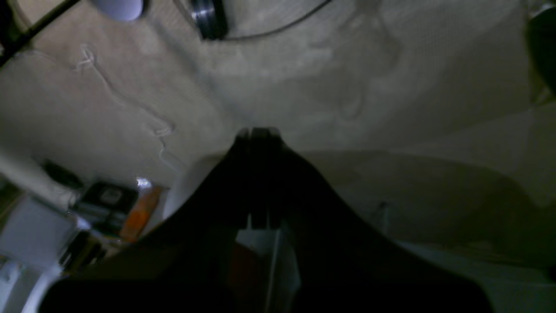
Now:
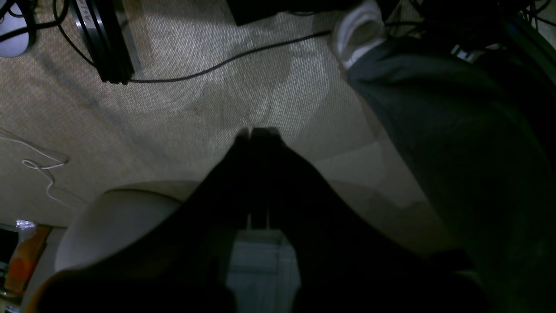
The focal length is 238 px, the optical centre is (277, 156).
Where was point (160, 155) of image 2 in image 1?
[249, 119]
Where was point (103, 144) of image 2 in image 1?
[200, 107]
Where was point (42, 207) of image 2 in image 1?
[156, 172]
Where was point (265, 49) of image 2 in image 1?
out of view
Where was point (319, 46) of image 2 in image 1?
out of view
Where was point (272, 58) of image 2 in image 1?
out of view
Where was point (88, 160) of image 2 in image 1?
[189, 125]
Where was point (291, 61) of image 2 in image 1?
out of view
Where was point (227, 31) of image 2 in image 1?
out of view
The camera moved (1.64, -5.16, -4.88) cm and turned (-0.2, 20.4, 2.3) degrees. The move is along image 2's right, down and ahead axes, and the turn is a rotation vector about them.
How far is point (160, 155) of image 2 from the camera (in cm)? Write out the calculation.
In image 1: (249, 119)
Lens distortion: small
Corrected for the turn = (249, 119) rotated by (0.2, -20.4, -2.3) degrees = (153, 117)
Parallax in y = 117 - 155 = -38 px
Pixels from centre = 117 - 156 = -39 px
Depth = (focal length · move down - pixels from centre · move ahead) / parallax = (238 · (-5.16) - (-39) · (-4.88)) / (-38) = (-1228.08 - 190.32) / (-38) = -1418.4 / (-38) = 37.3 cm
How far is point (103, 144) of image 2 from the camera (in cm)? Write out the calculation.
In image 1: (200, 107)
Lens distortion: small
Corrected for the turn = (200, 107) rotated by (0.2, -20.4, -2.3) degrees = (86, 101)
Parallax in y = 101 - 144 = -43 px
Pixels from centre = 101 - 156 = -55 px
Depth = (focal length · move down - pixels from centre · move ahead) / parallax = (238 · (-5.16) - (-55) · (-4.88)) / (-43) = (-1228.08 - 268.4) / (-43) = -1496.48 / (-43) = 34.8 cm
